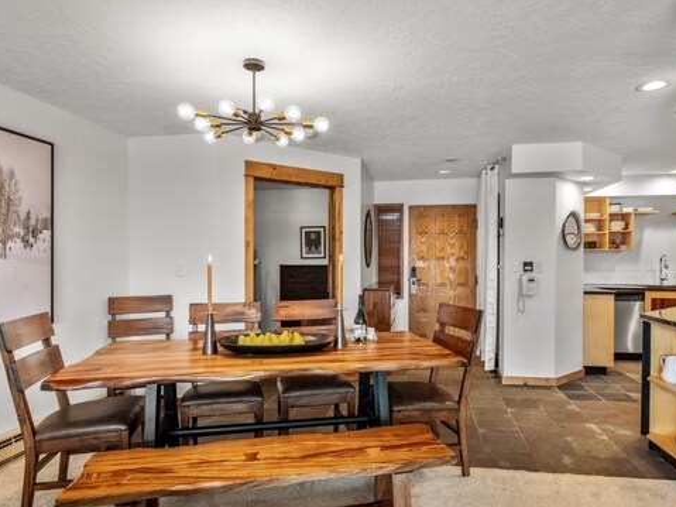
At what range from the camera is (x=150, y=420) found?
2.12 meters

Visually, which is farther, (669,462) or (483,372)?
(483,372)

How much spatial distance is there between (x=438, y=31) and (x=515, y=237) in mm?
2873

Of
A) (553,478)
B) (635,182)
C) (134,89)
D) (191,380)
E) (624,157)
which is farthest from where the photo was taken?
(635,182)

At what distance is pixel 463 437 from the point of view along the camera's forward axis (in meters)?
2.53

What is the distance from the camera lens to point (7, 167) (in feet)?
9.98

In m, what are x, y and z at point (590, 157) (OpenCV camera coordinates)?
(2.32, -0.88, 4.28)

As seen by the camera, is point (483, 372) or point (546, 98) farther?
point (483, 372)

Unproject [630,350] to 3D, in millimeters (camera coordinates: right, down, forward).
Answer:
(3499, 1168, 5504)

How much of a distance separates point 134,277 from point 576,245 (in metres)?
4.26

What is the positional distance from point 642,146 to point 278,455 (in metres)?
4.43

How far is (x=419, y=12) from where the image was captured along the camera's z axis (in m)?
2.08

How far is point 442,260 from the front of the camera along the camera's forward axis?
6345mm

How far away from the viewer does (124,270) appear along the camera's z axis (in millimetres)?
4196

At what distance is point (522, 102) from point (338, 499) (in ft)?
8.92

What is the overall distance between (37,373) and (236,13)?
6.04ft

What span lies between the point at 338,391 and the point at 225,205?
7.05 ft

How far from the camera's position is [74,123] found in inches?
143

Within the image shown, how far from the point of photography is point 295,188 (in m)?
6.68

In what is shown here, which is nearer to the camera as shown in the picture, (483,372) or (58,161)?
(58,161)

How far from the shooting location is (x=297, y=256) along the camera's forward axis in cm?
668

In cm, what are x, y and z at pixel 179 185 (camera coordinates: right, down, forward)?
(-137, -59, 420)

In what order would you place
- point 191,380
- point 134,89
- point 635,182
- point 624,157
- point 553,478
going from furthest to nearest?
1. point 635,182
2. point 624,157
3. point 134,89
4. point 553,478
5. point 191,380
